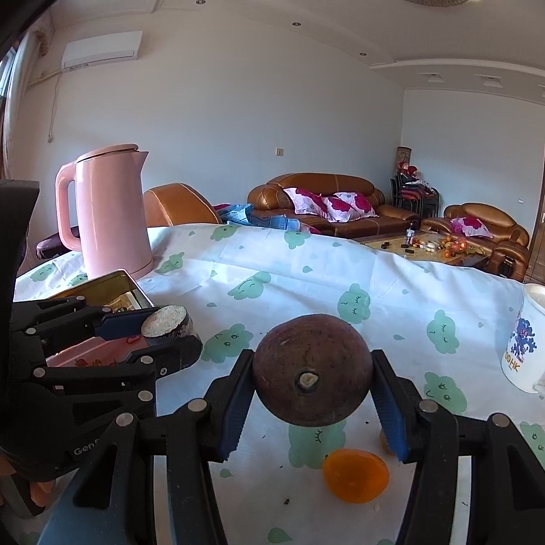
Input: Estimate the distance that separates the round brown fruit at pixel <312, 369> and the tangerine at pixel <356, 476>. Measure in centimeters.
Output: About 8.5cm.
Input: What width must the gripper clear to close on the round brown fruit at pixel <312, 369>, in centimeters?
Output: About 4.7cm.
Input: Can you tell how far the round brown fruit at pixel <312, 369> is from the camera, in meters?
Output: About 0.088m.
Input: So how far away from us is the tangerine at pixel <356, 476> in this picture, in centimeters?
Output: About 11.5cm.
